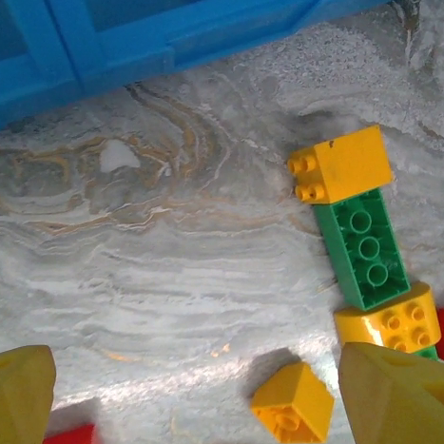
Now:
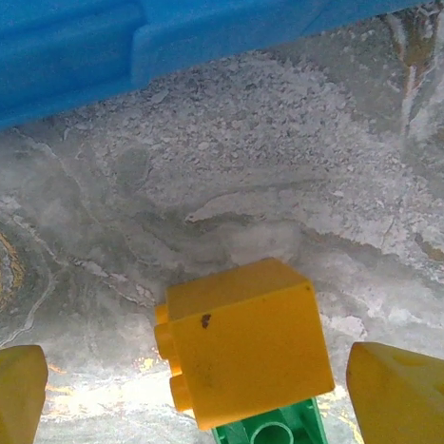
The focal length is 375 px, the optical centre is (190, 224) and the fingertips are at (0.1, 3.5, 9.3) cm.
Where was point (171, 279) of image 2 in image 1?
[291, 149]
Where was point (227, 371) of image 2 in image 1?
[342, 170]
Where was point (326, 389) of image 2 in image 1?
[388, 180]
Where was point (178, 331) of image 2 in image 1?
[318, 150]
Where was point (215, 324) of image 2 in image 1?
[335, 146]
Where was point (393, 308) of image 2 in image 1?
[410, 164]
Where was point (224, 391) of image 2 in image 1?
[341, 181]
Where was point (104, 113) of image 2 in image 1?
[253, 57]
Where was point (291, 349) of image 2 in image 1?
[370, 159]
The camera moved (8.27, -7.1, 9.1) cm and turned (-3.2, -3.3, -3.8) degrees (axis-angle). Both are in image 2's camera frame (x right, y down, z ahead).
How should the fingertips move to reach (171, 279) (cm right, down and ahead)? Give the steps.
Match in image 1: (291, 149)
Lens distortion: small
Without the rotation = (291, 149) rotated by (3.2, 3.3, 3.8) degrees = (322, 133)
Shift in x = 322 − 171 = 151 px
Pixels from centre = 322 − 190 = 132 px
Depth = (focal length × move right − pixels from centre × move ahead) ÷ shift = (375 × 8.27 − 132 × 9.1) ÷ 151 = (3101.25 − 1201.2) ÷ 151 = 1900.05 ÷ 151 = 12.6 cm
Right of the camera = (x − centre x) × depth ÷ focal length = (171 − 190) × 12.6 ÷ 375 = -0.6 cm
Down from the camera = (y − centre y) × depth ÷ focal length = (279 − 224) × 12.6 ÷ 375 = 1.8 cm
Offset = (right, down, depth) − fingertips = (-0.6, 1.8, 12.6) − (0.1, 3.5, 9.3) = (-0.7, -1.7, 3.3) cm
Is that point where the fingertips would close? no
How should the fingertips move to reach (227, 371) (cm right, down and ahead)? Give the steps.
Match in image 1: (342, 170)
Lens distortion: small
Without the rotation = (342, 170) rotated by (3.2, 3.3, 3.8) degrees = (373, 158)
Shift in y = 158 − 371 = -213 px
Pixels from centre = 158 − 224 = -66 px
Depth = (focal length × move down − pixels from centre × move ahead) ÷ shift = (375 × (-7.1) − (-66) × 9.1) ÷ (-213) = (-2662.5 − (-600.6)) ÷ (-213) = -2061.9 ÷ (-213) = 9.7 cm
Right of the camera = (x − centre x) × depth ÷ focal length = (227 − 190) × 9.7 ÷ 375 = 1.0 cm
Down from the camera = (y − centre y) × depth ÷ focal length = (371 − 224) × 9.7 ÷ 375 = 3.8 cm
Offset = (right, down, depth) − fingertips = (1.0, 3.8, 9.7) − (0.1, 3.5, 9.3) = (0.9, 0.3, 0.4) cm
Is that point where the fingertips would close? yes
